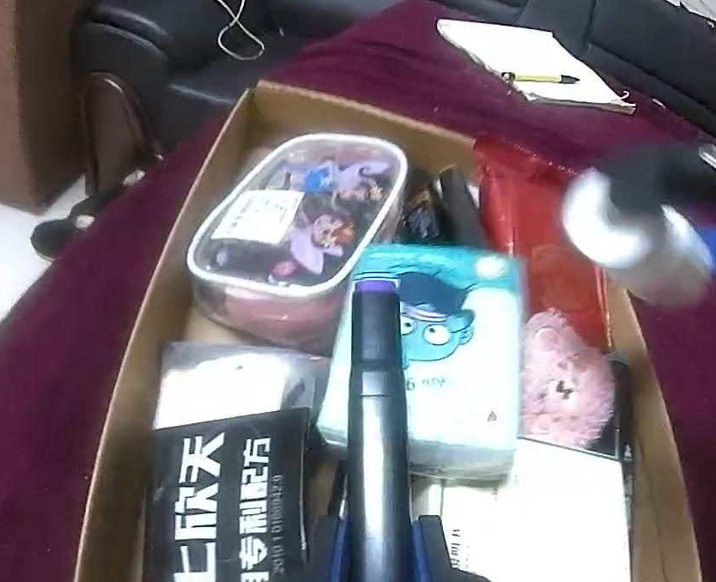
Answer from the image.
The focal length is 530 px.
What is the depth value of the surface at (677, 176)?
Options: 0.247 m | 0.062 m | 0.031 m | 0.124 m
0.124 m
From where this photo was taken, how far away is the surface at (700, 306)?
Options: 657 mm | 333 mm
333 mm
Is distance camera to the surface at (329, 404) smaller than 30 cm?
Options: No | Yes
Yes
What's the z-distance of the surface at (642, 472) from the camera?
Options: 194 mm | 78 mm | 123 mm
194 mm
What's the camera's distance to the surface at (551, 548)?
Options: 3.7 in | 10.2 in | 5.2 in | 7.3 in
5.2 in
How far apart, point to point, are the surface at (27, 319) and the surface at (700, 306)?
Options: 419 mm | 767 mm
419 mm
